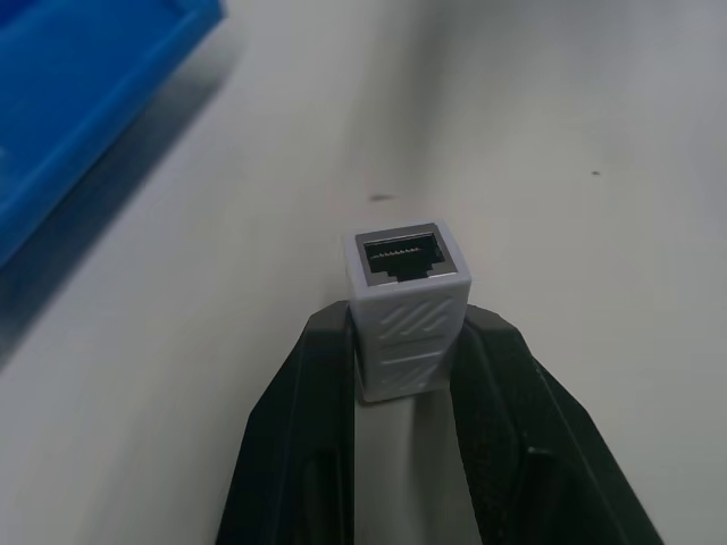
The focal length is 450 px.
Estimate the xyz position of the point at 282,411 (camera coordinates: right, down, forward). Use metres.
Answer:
(-0.012, 0.020, 0.065)

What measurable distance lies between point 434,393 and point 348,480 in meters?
0.037

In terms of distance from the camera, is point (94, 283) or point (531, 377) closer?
point (531, 377)

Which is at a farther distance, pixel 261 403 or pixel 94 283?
pixel 94 283

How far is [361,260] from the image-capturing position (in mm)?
83

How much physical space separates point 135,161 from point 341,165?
68 millimetres

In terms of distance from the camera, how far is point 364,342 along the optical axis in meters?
0.084

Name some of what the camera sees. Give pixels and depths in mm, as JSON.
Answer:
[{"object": "white coupler", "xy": [409, 301], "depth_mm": 79}]

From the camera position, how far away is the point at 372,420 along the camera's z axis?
9.6 cm

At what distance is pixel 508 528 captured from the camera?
65 millimetres

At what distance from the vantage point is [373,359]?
87mm

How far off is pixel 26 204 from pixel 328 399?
0.085 metres

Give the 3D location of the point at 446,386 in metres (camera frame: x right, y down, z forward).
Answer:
(0.018, 0.024, 0.096)

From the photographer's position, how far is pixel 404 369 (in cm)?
9.0

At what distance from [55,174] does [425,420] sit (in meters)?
0.102

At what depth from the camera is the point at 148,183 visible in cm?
14.1

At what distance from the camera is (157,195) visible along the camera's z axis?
0.454 ft
